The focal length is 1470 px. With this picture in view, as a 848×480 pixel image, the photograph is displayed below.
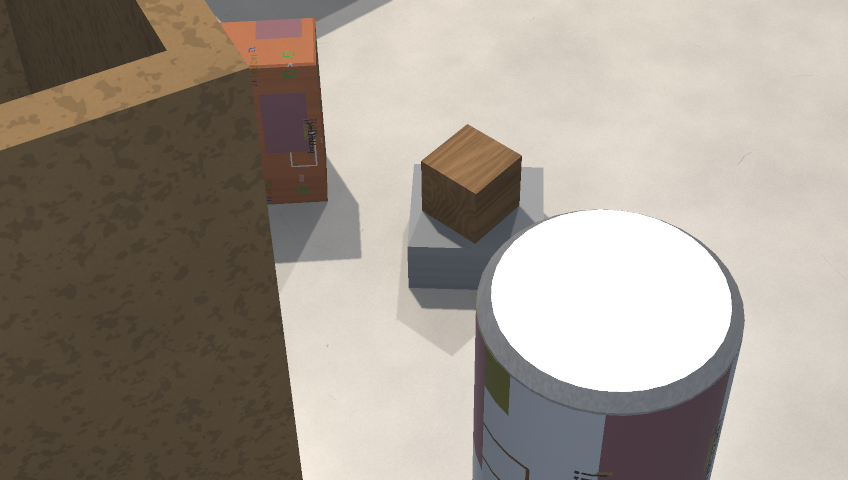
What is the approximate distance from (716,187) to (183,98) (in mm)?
331

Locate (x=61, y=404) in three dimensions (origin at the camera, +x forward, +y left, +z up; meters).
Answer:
(0.345, 0.085, -0.039)

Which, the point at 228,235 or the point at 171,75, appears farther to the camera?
the point at 228,235

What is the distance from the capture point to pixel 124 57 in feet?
1.175

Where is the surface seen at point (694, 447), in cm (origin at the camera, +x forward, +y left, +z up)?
(40.8, -7.5, -5.8)

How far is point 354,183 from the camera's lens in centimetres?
59.2

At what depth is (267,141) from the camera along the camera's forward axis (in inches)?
21.97

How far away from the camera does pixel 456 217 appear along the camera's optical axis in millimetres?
535

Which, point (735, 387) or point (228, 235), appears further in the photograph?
point (735, 387)

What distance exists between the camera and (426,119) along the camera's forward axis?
617 mm

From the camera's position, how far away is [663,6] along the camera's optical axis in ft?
2.186

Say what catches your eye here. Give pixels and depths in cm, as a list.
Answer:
- cube [471,183]: 52.2 cm

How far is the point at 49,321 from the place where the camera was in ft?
1.067

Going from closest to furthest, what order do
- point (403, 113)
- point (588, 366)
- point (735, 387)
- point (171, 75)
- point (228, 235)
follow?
point (171, 75), point (228, 235), point (588, 366), point (735, 387), point (403, 113)

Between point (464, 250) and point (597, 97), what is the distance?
124 millimetres

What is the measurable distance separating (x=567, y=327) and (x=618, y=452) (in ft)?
0.119

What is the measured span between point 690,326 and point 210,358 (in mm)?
130

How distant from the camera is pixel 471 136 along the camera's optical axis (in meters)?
0.538
